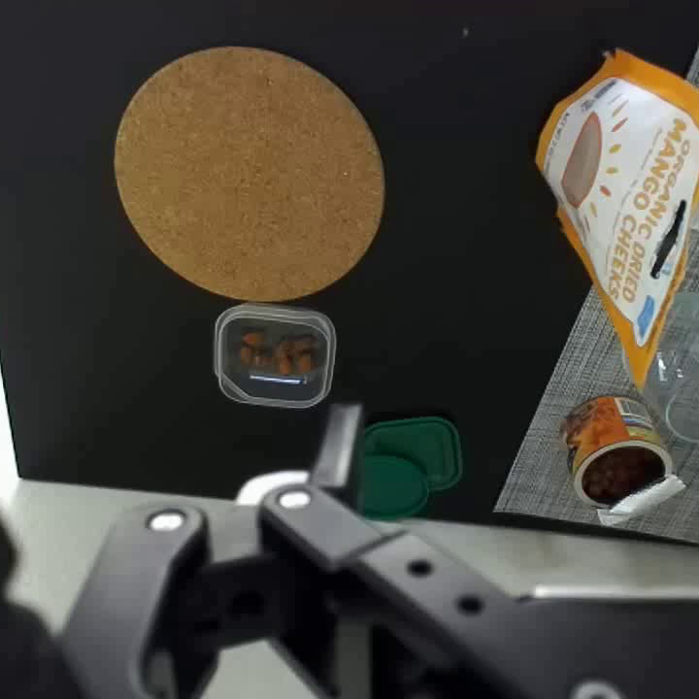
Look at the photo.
object width the small lunchbox at <229, 374>: 10 centimeters
breadth of the cork disc at <249, 176>: 19 centimeters
the small lunchbox at <229, 374> camera depth: 59 centimeters
proximity winner the cork disc at <249, 176> vs the open can at <606, 437>: the cork disc
